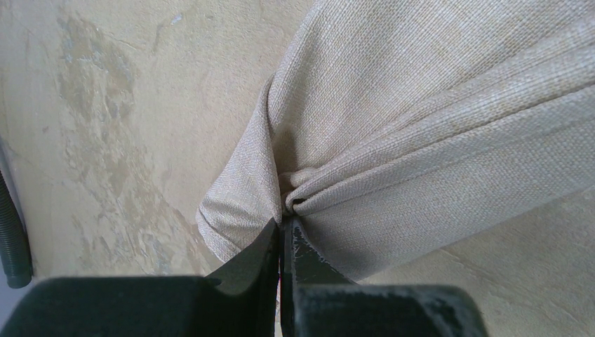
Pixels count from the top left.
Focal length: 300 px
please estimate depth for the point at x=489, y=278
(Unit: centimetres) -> Close to 12.1 centimetres.
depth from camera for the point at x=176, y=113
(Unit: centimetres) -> I'd estimate 17.6 centimetres.
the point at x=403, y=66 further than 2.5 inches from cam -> yes
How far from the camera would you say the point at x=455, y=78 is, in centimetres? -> Close to 9.5 centimetres.
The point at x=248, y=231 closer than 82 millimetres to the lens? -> no
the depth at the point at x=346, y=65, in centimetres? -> The point at x=346, y=65 sits about 10.9 centimetres away.
